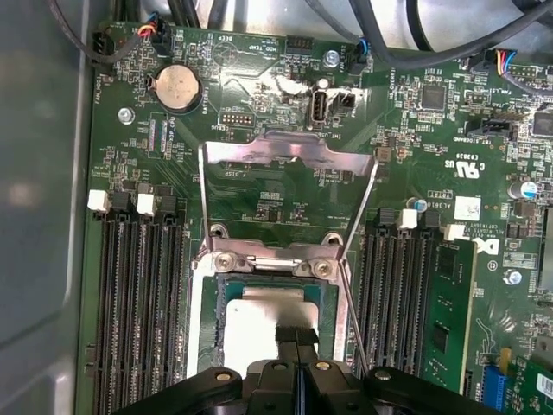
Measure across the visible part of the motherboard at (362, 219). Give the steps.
Actual size ≈ 22.8 cm
Endpoints: (87, 219), (547, 219)
Apparent size = 547 - 87 = 460 px
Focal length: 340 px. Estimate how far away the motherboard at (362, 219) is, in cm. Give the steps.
Distance = focal length * actual size / apparent size = 340 * 22.8 / 460 = 16.9 cm
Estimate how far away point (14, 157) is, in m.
0.118
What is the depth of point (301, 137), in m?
0.165
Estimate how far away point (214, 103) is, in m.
0.164
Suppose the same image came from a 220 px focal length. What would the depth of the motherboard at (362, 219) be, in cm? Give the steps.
Distance = focal length * actual size / apparent size = 220 * 22.8 / 460 = 10.9 cm
